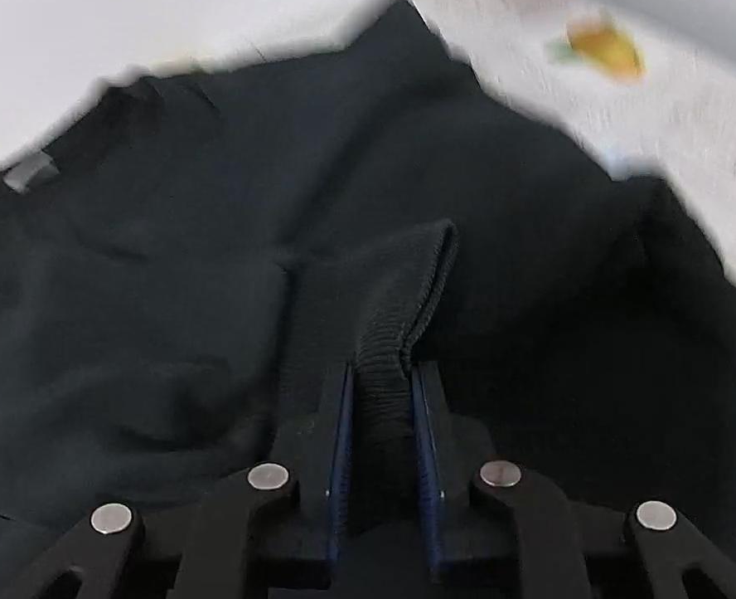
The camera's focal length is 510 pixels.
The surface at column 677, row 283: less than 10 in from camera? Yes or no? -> Yes.
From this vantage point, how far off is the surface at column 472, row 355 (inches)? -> Roughly 5.5 in.
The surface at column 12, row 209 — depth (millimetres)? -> Its depth is about 272 mm.
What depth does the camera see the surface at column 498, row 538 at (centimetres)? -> That's 7.1 cm.
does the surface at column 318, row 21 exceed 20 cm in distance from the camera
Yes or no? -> Yes.
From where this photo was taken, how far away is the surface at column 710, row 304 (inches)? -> The depth is 6.0 in.
